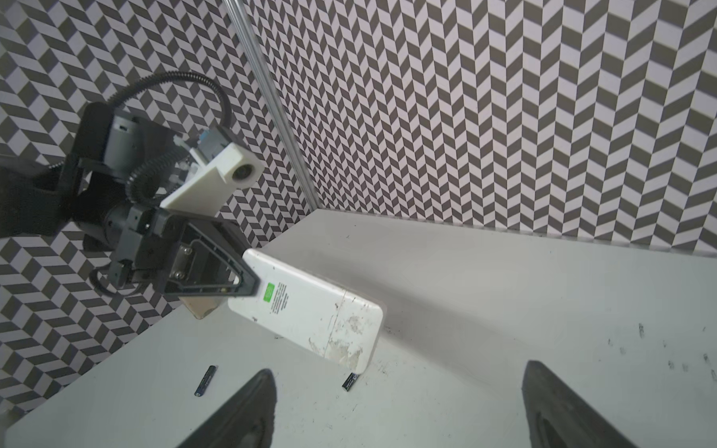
pixel <325, 182> compared to pixel <463, 402>, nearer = pixel <463, 402>
farthest of pixel <199, 325> and pixel <651, 132> = pixel <199, 325>
more distant: pixel <235, 31> or pixel <335, 353> = pixel <235, 31>
distance pixel <494, 381> to pixel <335, 353> = 7.9 in
camera depth of pixel <494, 381> = 11.2 in
